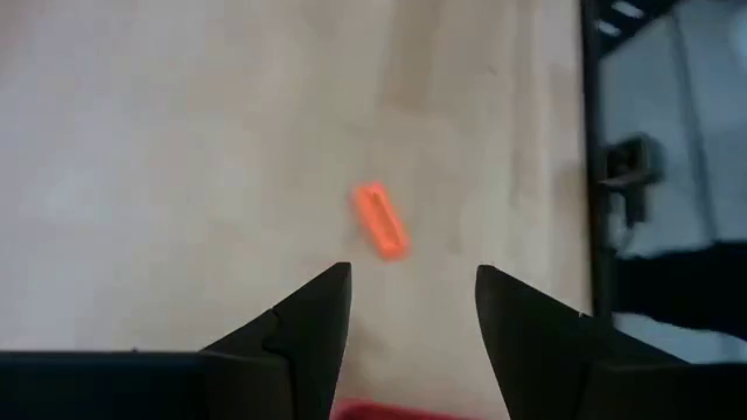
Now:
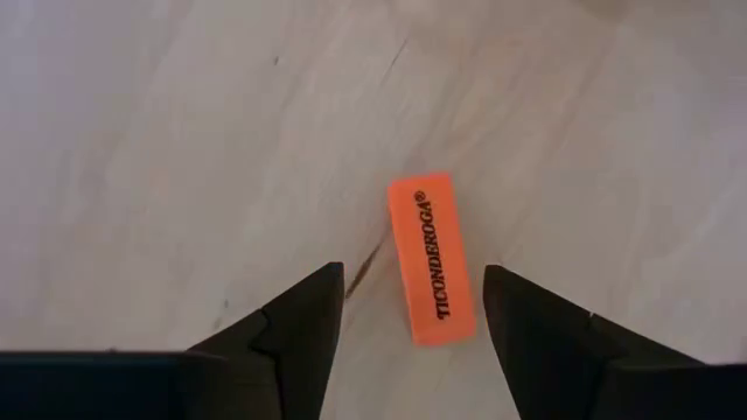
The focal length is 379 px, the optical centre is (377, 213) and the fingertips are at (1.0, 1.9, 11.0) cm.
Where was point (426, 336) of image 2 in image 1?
[386, 258]
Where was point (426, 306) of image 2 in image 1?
[383, 242]
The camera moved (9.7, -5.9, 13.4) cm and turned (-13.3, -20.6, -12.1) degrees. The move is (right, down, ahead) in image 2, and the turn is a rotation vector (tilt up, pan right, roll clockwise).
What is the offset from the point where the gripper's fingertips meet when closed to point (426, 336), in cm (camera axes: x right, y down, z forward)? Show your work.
In image 1: (386, 258)
Lens distortion: small
Without the rotation = (386, 258) rotated by (13.3, 20.6, 12.1) degrees = (528, 186)
Disparity in y = 186 − 336 = -150 px
Pixels from centre = 186 − 213 = -27 px
Depth = (focal length × move down − pixels from centre × move ahead) ÷ disparity = (379 × (-5.9) − (-27) × 13.4) ÷ (-150) = (-2236.1 − (-361.8)) ÷ (-150) = -1874.3 ÷ (-150) = 12.5 cm
Right of the camera = (x − centre x) × depth ÷ focal length = (426 − 377) × 12.5 ÷ 379 = 1.6 cm
Down from the camera = (y − centre y) × depth ÷ focal length = (336 − 213) × 12.5 ÷ 379 = 4.1 cm
From the fingertips = (right, down, depth) − fingertips = (1.6, 4.1, 12.5) − (1.0, 1.9, 11.0) = (0.6, 2.2, 1.5) cm
If I closed now, would that point be between the fingertips? no
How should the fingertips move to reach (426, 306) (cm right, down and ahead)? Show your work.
In image 1: (383, 242)
Lens distortion: small
Without the rotation = (383, 242) rotated by (13.3, 20.6, 12.1) degrees = (529, 168)
Disparity in y = 168 − 306 = -138 px
Pixels from centre = 168 − 213 = -45 px
Depth = (focal length × move down − pixels from centre × move ahead) ÷ disparity = (379 × (-5.9) − (-45) × 13.4) ÷ (-138) = (-2236.1 − (-603)) ÷ (-138) = -1633.1 ÷ (-138) = 11.8 cm
Right of the camera = (x − centre x) × depth ÷ focal length = (426 − 377) × 11.8 ÷ 379 = 1.5 cm
Down from the camera = (y − centre y) × depth ÷ focal length = (306 − 213) × 11.8 ÷ 379 = 2.9 cm
From the fingertips = (right, down, depth) − fingertips = (1.5, 2.9, 11.8) − (1.0, 1.9, 11.0) = (0.5, 1.0, 0.8) cm
If I closed now, would that point be between the fingertips? maybe
